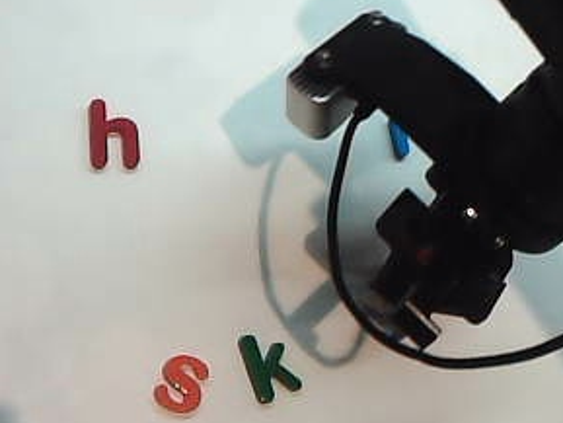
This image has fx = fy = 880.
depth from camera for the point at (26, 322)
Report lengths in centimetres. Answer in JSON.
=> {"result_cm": 39.4}
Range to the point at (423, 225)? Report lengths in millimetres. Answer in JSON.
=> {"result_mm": 348}
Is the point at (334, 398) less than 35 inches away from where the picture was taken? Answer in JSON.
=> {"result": true}
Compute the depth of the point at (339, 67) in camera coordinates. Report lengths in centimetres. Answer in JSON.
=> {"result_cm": 35.9}
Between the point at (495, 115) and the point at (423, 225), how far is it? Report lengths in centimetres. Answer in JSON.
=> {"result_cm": 5.2}
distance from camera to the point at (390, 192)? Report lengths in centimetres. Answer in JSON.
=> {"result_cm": 46.1}
